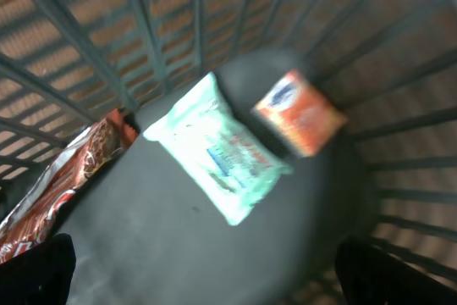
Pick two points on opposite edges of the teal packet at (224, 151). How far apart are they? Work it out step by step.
Real size ≈ 12.0 cm
Opposite edges: (176, 102), (265, 194)
Size in the image = √((265 - 176)² + (194 - 102)²) = 128 px
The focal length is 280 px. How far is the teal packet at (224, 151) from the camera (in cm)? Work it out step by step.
Distance = focal length · real size / size in the image = 280 · 12.0 / 128 = 26.2 cm
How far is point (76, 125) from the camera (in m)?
0.23
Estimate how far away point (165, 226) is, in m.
0.28
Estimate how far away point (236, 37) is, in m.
0.24
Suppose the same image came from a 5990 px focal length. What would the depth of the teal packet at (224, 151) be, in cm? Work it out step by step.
Distance = focal length · real size / size in the image = 5990 · 12.0 / 128 = 561.6 cm
